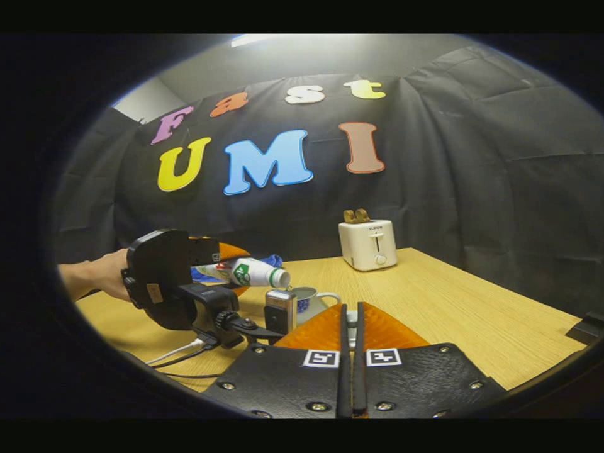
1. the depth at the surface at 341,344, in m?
0.079 m
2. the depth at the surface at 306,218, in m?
0.808 m
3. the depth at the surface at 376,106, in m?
0.734 m
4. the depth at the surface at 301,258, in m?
0.823 m
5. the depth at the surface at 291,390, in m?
0.046 m
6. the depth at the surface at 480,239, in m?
0.508 m
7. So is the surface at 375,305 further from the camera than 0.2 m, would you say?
yes
